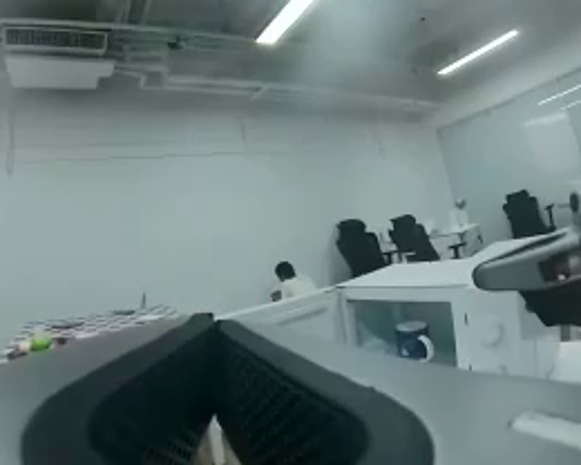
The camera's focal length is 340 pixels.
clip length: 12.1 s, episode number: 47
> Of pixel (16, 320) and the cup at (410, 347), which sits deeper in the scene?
pixel (16, 320)
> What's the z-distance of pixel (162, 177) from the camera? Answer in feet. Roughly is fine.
11
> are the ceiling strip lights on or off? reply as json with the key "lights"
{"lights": "on"}
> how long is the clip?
12.1 s
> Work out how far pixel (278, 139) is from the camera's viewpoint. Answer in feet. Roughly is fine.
14
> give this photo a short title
gripper's view of a white office
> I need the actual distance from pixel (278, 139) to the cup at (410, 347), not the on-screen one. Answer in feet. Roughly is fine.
13
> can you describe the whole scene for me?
it's a tilted view of a plain white room with strip lights and exposed pipes on the ceiling, and dark gripper parts fill the bottom of the frame. a white cabinet with a mug inside sits in front, and black office chairs and desks are further back. a dark-haired person in a light top is near the far wall.
